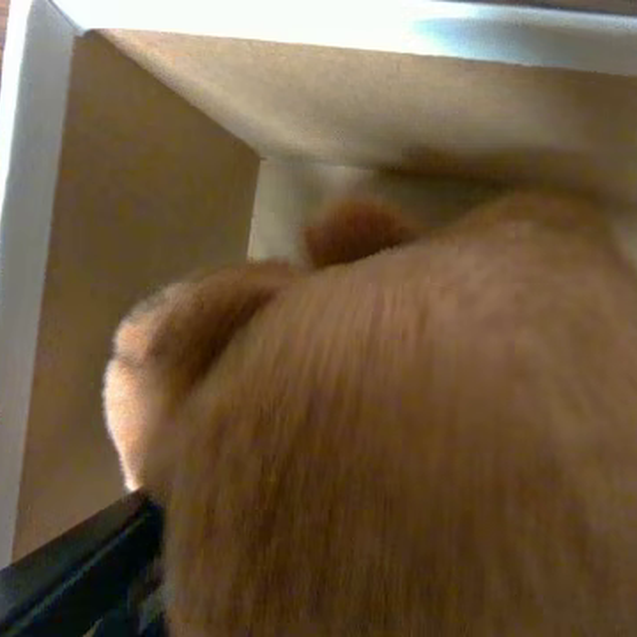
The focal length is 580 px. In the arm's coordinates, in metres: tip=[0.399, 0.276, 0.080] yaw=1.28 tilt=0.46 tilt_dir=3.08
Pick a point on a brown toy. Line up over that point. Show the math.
Brown toy: at (399, 414)
Where the gripper would land: (395, 526)
Error right in the picture ≈ 0.004 m
Error up in the picture ≈ 0.022 m
Picture right, in the arm's axes = (cos(yaw), sin(yaw)) = (cos(1.28), sin(1.28)) = (0.287, 0.958)
Picture up, in the arm's axes = (-sin(yaw), cos(yaw)) = (-0.958, 0.287)
Move = error right × picture right + error up × picture up = 0.004 × (0.287, 0.958) + 0.022 × (-0.958, 0.287) = (-0.020, 0.010) m
Target = tip + move = (0.399, 0.276) + (-0.020, 0.010) = (0.379, 0.286) m
Length of the move = √((-0.020)² + 0.010²) = 0.022 m
Lined up before the move (within 0.02 m)? 0.022 ≥ 0.02, so no
